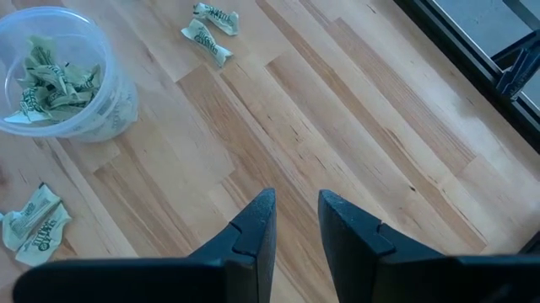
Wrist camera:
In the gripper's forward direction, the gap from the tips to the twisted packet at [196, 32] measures 24.0 cm.
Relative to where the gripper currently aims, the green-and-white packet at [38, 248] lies 23.7 cm left and 12.1 cm down.
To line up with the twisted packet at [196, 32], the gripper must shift left.
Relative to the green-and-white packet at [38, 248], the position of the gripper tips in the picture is higher.
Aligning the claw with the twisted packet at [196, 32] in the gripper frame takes 10.1 cm left and 7.5 cm up.
